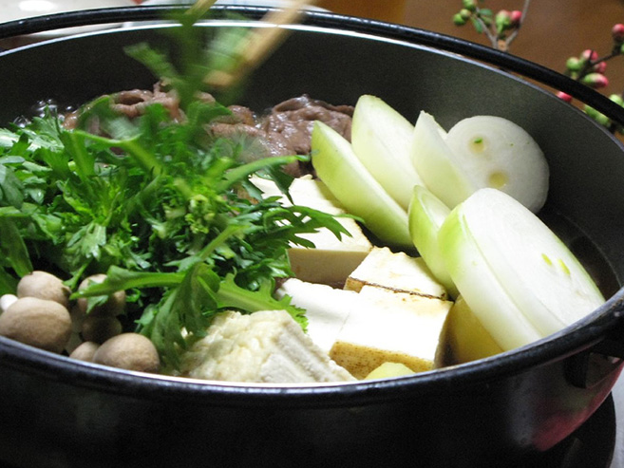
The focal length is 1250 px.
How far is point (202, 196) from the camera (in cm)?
43.5
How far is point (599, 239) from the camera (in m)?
0.537
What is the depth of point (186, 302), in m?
0.416
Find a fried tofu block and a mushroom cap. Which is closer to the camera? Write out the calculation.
Fried tofu block: pixel (389, 331), depth ≈ 45.7 cm
Mushroom cap: pixel (36, 323), depth ≈ 39.0 cm
Depths: 39.0 < 45.7
Answer: mushroom cap
